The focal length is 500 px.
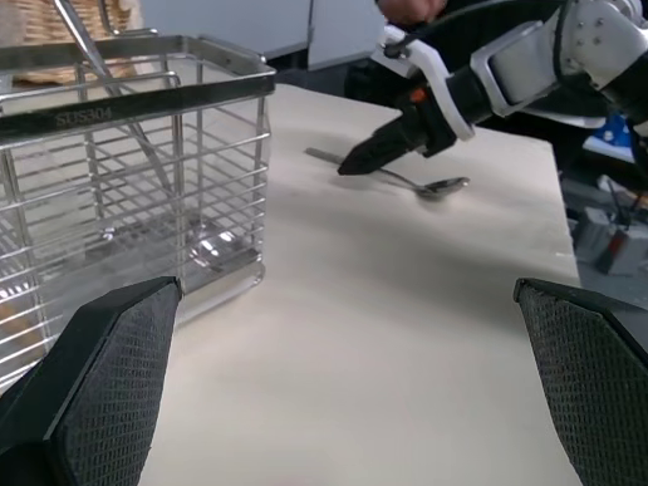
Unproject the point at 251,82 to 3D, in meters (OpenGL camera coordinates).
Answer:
(-0.036, 0.079, -0.244)

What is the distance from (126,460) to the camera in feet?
0.231

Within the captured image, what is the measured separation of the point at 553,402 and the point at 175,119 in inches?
7.80

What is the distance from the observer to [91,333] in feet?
0.226

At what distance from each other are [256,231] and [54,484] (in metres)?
0.260

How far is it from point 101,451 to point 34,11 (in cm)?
64.7

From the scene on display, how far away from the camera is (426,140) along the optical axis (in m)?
0.440

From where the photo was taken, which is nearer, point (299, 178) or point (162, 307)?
point (162, 307)

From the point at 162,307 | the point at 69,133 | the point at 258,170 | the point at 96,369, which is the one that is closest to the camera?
the point at 96,369

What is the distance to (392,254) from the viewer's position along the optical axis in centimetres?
38.8

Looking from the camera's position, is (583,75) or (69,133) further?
(583,75)

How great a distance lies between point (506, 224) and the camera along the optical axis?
17.98 inches

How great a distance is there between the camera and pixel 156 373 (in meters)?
0.086

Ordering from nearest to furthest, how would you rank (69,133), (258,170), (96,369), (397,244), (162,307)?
1. (96,369)
2. (162,307)
3. (69,133)
4. (258,170)
5. (397,244)

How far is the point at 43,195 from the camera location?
201mm

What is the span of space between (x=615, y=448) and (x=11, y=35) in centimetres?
66.4

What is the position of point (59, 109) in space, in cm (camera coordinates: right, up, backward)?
(-9.6, 4.9, -17.7)

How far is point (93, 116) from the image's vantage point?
0.619 ft

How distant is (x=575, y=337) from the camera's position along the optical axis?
0.082 meters

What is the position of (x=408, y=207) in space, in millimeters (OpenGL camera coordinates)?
(77, 32, -460)

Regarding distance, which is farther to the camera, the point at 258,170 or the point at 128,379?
the point at 258,170

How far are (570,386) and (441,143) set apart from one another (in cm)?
37.5

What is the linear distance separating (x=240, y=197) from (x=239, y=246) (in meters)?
0.036
